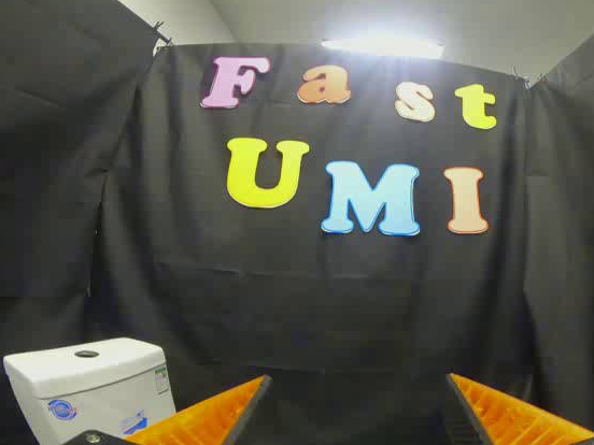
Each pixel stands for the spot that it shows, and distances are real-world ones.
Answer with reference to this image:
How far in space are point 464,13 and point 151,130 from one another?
7.902ft

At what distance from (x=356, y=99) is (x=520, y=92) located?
78.5 centimetres

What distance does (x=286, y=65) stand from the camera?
1.456 metres

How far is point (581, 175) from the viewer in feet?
2.779

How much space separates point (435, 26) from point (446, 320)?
2530mm

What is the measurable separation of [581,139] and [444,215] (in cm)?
62.3

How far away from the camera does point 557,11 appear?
5.102ft

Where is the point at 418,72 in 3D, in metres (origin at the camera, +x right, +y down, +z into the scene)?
(0.521, -0.798, 1.381)

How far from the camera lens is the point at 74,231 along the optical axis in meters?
1.150

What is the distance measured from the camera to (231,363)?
1196mm

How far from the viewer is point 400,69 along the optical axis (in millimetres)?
1393

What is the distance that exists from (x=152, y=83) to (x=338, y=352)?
60.06 inches

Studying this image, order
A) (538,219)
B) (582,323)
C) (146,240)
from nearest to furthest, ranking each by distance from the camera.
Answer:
(582,323) → (538,219) → (146,240)

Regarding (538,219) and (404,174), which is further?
(404,174)

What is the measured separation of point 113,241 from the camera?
124.5 cm

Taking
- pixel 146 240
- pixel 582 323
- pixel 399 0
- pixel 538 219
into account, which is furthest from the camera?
pixel 399 0

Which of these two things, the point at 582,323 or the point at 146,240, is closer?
the point at 582,323

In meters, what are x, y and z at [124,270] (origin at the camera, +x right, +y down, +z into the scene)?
(-0.685, 0.206, 1.221)

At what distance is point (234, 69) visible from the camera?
1441 millimetres

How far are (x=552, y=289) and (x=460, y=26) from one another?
2.457 meters

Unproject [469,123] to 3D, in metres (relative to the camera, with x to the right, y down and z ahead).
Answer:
(0.719, -0.499, 1.295)

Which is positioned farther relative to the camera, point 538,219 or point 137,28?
point 137,28

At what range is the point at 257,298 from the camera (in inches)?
48.47
